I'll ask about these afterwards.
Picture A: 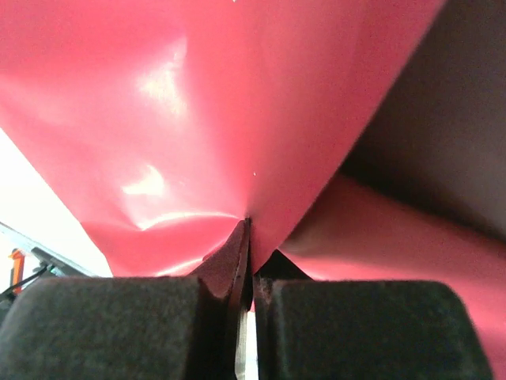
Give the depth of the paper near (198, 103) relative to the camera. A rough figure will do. 0.13 metres
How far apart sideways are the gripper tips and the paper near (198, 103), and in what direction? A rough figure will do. Left 0.02 metres
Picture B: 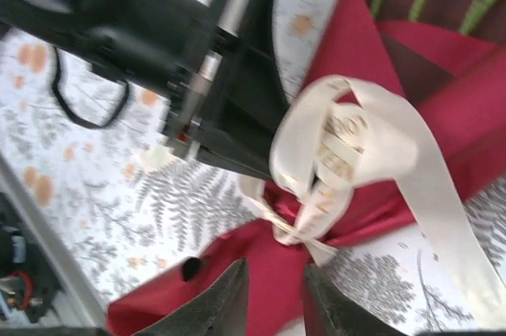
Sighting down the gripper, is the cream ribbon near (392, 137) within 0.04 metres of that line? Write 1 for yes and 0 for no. 0
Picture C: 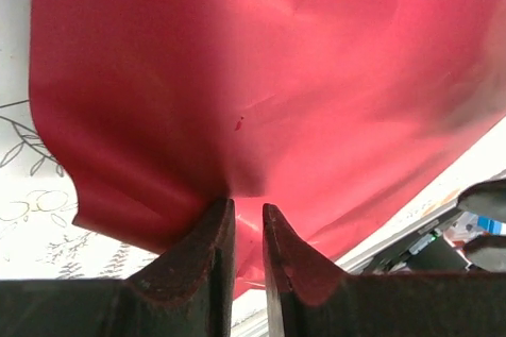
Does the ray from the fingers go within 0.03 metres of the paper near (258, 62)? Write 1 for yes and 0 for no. 0
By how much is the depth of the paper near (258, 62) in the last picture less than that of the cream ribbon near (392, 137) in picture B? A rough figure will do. 0.06 metres
